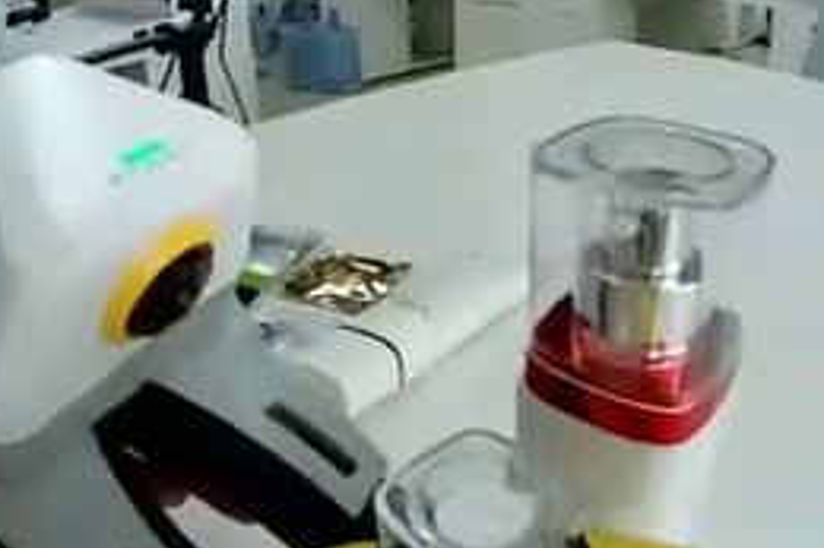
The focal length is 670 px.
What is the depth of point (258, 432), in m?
0.151
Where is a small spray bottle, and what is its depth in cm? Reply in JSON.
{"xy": [638, 201], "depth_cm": 10.7}
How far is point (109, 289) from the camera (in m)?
0.095
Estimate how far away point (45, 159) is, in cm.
8.8
